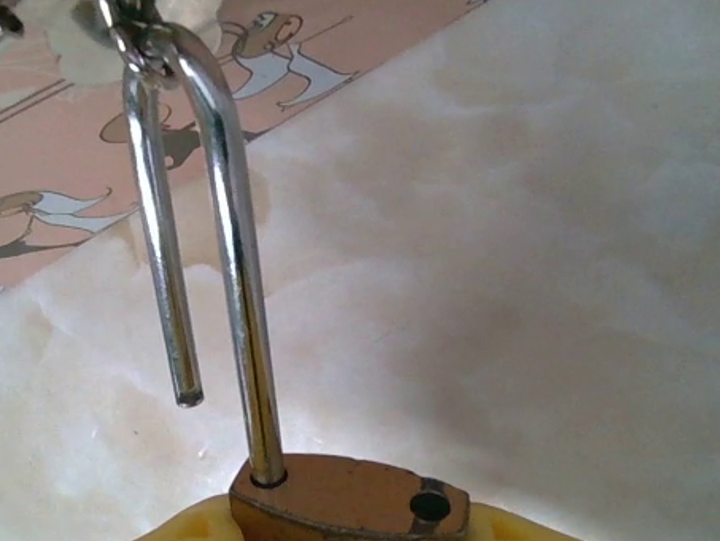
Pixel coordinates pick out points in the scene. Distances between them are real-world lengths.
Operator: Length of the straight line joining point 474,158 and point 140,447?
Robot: Around 10 cm.
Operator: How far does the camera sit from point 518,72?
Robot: Around 11 cm.
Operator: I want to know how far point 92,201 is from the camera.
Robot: Around 13 cm.
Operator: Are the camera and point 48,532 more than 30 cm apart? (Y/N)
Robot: N.
